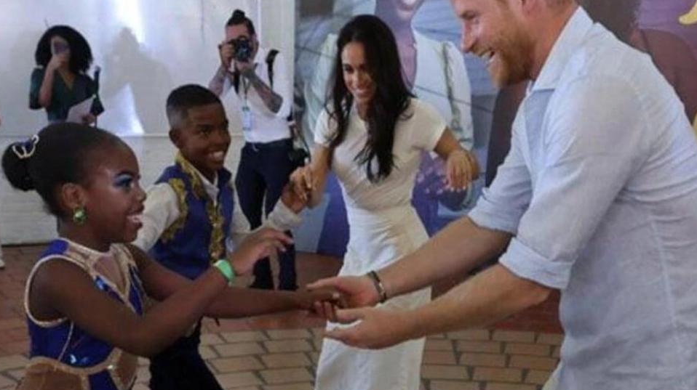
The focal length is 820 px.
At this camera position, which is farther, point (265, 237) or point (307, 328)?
point (307, 328)

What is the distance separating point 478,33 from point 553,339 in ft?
11.2

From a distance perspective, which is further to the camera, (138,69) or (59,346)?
(138,69)

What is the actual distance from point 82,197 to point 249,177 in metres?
3.88

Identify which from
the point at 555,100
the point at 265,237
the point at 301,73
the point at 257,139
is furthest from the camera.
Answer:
the point at 301,73

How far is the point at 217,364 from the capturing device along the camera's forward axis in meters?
4.19

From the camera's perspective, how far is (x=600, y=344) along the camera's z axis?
4.98 ft

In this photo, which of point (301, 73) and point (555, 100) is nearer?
point (555, 100)

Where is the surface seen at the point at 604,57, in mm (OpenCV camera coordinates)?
(450, -241, 1429)

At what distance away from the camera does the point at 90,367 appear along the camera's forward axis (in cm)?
183

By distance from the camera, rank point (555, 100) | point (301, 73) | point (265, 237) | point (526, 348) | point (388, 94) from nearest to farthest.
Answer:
point (555, 100) < point (265, 237) < point (388, 94) < point (526, 348) < point (301, 73)

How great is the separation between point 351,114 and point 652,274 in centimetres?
185

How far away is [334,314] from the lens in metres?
2.02

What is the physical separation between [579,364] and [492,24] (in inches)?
26.6

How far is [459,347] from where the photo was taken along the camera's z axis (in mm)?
4479

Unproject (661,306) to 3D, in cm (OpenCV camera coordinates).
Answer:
(55, 20, 145)

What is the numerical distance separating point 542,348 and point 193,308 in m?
3.07

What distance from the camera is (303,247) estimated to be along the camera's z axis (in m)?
6.90

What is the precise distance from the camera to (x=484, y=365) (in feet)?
13.8

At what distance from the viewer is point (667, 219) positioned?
144 cm

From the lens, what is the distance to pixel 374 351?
2.93 meters

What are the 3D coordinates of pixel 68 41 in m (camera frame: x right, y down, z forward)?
(-2.15, -1.18, 6.34)

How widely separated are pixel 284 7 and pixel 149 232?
198 inches
